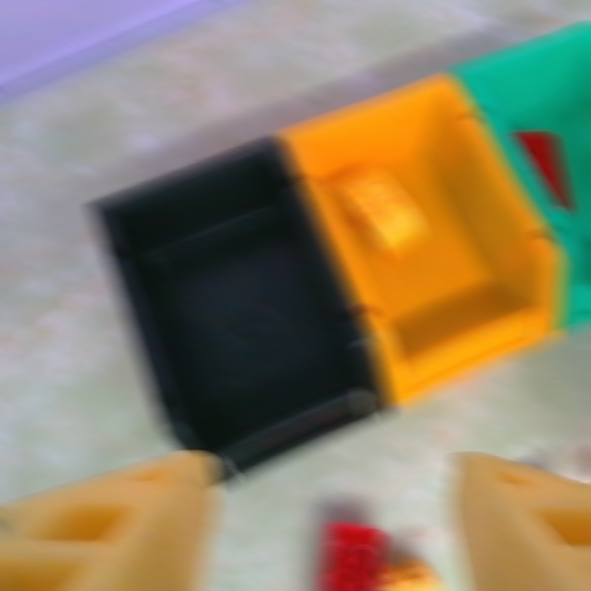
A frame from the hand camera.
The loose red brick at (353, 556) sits 29 centimetres from the camera.
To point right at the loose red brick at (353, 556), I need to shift 1 centimetre to the right and 21 centimetres down.
